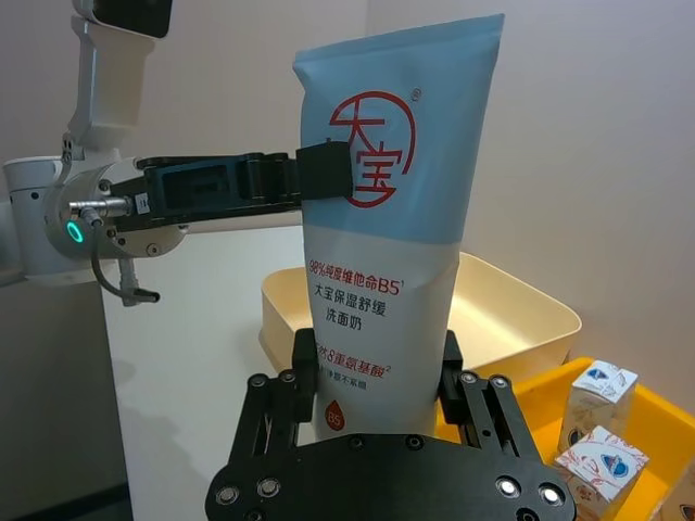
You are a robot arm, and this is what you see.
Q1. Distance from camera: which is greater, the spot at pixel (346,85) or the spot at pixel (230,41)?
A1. the spot at pixel (230,41)

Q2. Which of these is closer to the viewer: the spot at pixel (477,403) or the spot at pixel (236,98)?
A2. the spot at pixel (477,403)

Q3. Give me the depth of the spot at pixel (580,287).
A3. 0.523 m

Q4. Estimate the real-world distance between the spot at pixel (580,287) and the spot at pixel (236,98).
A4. 0.651 m

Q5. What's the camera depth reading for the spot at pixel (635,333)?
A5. 0.472 m

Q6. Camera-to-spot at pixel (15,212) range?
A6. 0.282 m

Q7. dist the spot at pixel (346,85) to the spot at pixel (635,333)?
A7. 0.484 m

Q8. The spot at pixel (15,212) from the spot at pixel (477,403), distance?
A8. 0.311 m

